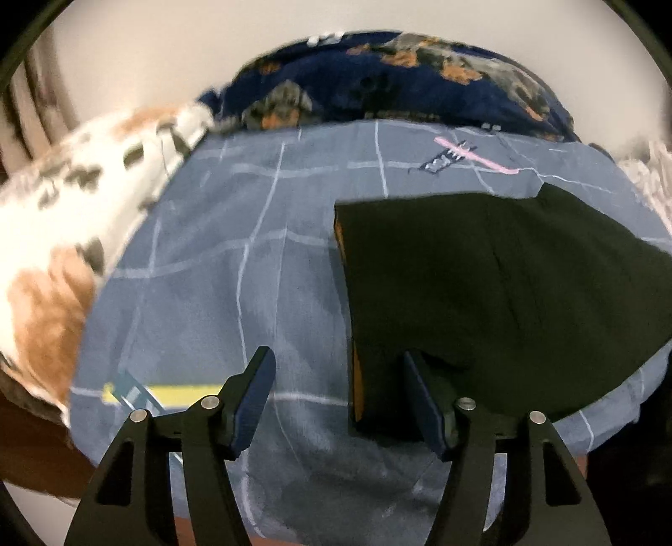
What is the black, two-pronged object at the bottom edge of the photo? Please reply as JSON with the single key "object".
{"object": "gripper"}
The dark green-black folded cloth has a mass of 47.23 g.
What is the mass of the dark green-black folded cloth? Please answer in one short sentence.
The cloth has a mass of 47.23 g.
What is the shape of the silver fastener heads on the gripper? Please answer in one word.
Round
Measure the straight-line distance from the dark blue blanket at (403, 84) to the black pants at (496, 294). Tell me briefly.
Roughly 37.5 cm.
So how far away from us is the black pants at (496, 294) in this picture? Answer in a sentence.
It's 14.8 cm away.
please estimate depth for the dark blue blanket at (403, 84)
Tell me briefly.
Depth: 31.9 cm.
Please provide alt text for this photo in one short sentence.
A robotic gripper reaches toward a dark folded cloth lying on a blue sheet with pale lines.
